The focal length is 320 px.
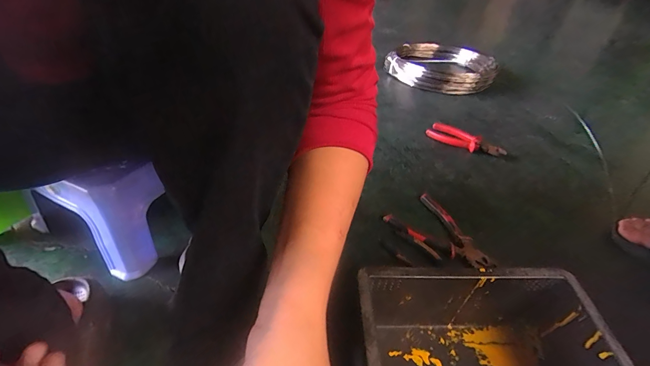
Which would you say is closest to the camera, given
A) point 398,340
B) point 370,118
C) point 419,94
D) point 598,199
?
point 370,118

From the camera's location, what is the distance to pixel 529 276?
0.364m

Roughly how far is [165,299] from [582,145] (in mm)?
1026

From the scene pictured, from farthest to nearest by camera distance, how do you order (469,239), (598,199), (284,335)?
1. (598,199)
2. (469,239)
3. (284,335)

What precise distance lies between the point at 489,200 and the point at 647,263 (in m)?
0.274

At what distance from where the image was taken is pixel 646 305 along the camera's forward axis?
627 mm

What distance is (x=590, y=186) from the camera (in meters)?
0.689

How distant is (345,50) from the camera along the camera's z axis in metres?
0.236

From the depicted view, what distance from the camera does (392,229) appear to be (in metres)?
0.569

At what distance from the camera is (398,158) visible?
30.08 inches

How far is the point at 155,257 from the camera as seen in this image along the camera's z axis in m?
0.491

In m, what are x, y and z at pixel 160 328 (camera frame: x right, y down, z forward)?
(-0.218, 0.193, 0.428)

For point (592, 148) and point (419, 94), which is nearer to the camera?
point (592, 148)

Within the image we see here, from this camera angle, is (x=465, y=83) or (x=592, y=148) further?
(x=465, y=83)

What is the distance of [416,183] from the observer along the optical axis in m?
0.681

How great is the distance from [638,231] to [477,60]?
0.765m

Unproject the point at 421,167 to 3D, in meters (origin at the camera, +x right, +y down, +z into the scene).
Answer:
(0.220, -0.035, 0.736)

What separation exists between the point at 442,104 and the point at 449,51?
16.42 inches

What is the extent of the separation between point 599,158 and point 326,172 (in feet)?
2.798

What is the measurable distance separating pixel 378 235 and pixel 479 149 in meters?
0.397

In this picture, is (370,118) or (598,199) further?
(598,199)

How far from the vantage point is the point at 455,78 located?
1033 millimetres

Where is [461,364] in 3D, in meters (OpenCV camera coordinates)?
(0.168, 0.223, 0.399)
